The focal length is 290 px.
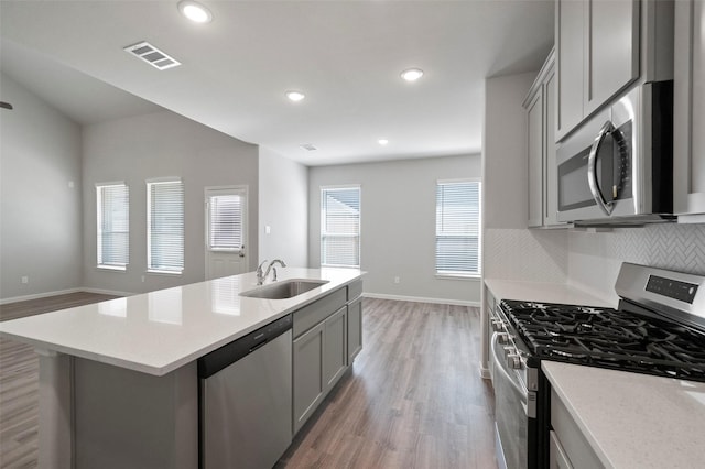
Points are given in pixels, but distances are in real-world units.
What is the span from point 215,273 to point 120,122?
3.87 m

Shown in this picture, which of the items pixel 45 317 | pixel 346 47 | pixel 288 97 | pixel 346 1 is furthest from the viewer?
pixel 288 97

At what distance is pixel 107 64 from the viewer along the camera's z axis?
244cm

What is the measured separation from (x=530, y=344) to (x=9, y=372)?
14.0 feet

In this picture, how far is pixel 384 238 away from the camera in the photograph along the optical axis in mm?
5730

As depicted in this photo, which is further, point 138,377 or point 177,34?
point 177,34

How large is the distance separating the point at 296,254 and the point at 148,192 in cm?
319

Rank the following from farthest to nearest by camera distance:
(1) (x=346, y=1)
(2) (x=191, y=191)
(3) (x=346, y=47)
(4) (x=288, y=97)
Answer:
(2) (x=191, y=191)
(4) (x=288, y=97)
(3) (x=346, y=47)
(1) (x=346, y=1)

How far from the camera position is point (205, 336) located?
118 centimetres

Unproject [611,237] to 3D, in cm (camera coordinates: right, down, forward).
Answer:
(161, 2, 177)

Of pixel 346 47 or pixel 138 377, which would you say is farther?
pixel 346 47

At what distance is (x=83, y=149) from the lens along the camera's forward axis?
6176 millimetres

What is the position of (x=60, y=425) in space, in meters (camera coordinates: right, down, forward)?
(-1.21, 0.79, 1.18)

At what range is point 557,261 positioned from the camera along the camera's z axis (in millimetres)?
2393

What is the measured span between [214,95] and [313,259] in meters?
3.86

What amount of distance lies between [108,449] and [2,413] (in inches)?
73.9

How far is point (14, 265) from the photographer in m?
5.15

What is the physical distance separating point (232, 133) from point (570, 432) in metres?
4.64

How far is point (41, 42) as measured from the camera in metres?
2.15

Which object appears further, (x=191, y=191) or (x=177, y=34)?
(x=191, y=191)

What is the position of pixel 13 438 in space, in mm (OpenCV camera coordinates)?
(-2178, 1314, 1835)

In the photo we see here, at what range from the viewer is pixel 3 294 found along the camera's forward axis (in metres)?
5.00

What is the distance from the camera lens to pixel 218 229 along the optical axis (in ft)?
16.8
